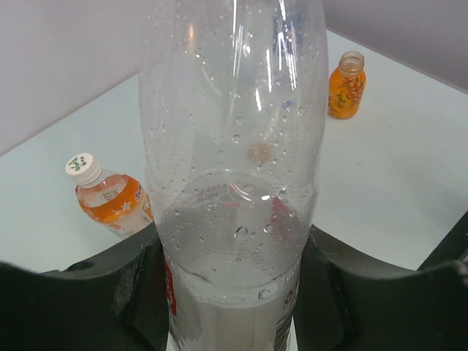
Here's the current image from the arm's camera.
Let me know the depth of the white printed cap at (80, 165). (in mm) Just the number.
282

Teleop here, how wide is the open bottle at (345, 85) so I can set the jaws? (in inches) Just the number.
2.3

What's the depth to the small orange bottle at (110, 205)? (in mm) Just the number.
310

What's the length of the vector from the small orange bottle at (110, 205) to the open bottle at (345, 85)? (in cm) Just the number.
41.8

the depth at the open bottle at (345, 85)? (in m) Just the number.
0.491

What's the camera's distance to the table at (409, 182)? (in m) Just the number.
0.466

